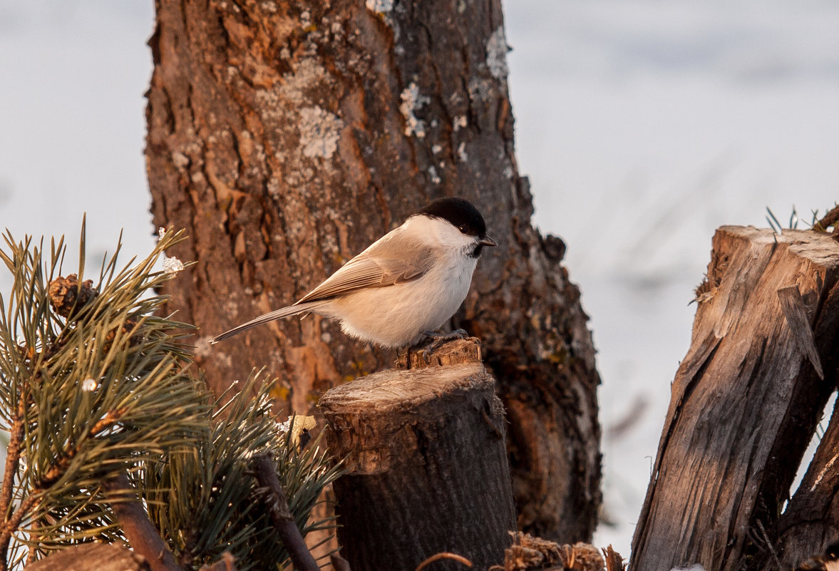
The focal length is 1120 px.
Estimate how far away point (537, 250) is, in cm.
49.1
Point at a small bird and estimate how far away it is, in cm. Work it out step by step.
Location: (398, 279)
Endpoints: (209, 341), (484, 233)
Size in the image = √((484 − 209)² + (341 − 233)²) = 295 px
Real size ≈ 11.7 cm
Distance from the camera = focal length × real size ÷ size in the image = 1120 × 11.7 ÷ 295 = 44.4 cm
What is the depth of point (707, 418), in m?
0.34
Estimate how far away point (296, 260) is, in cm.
46.4
